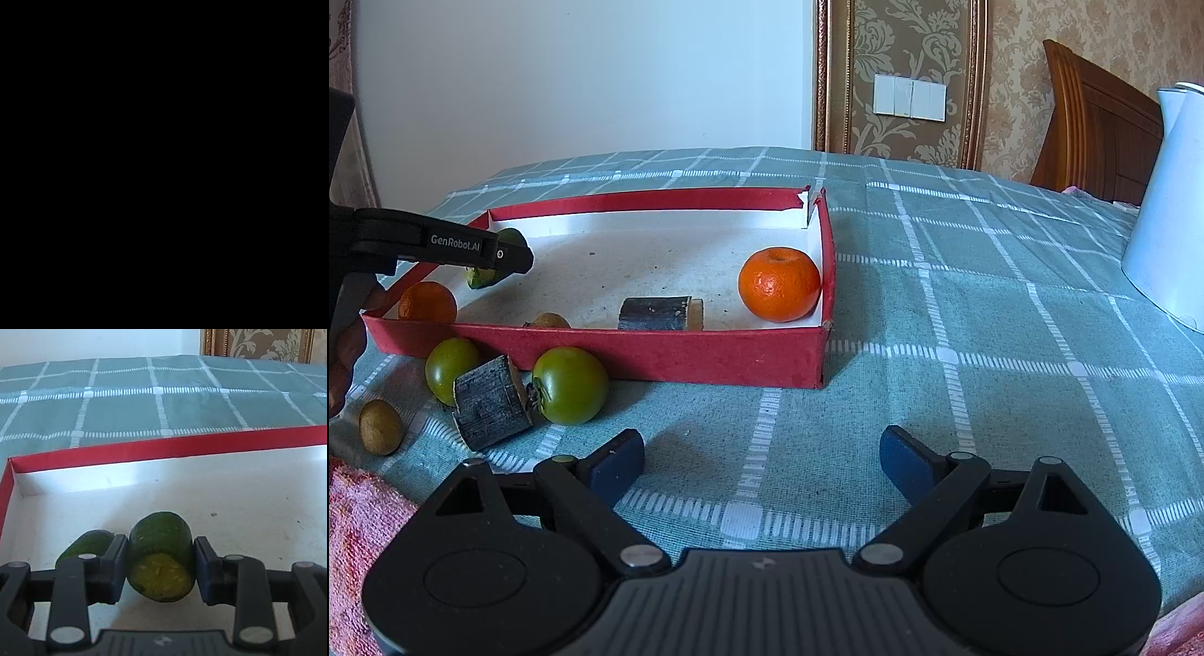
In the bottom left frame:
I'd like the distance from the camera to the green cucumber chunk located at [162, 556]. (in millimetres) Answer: 132
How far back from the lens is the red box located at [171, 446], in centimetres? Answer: 24.3
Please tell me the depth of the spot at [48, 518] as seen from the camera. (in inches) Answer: 8.5
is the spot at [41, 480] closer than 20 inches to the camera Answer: Yes
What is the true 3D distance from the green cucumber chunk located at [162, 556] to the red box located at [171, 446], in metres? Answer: 0.127
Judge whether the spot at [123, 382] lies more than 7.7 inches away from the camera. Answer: Yes
